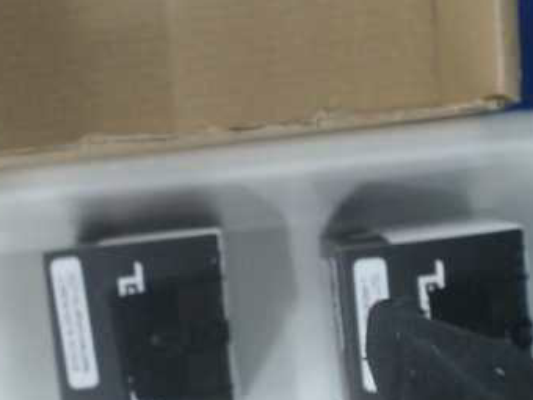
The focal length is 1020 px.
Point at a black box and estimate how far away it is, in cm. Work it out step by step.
Location: (148, 342)
Edges: (56, 354), (227, 336)
Span in the image = sqrt((227 - 56)^2 + (354 - 336)^2) = 172 px
Actual span: about 4.5 cm
Depth = focal length * actual span / span in the image = 1020 * 4.5 / 172 = 26.7 cm
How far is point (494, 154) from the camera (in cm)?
28.1
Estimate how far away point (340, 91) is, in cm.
31.1
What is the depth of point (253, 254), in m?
0.315
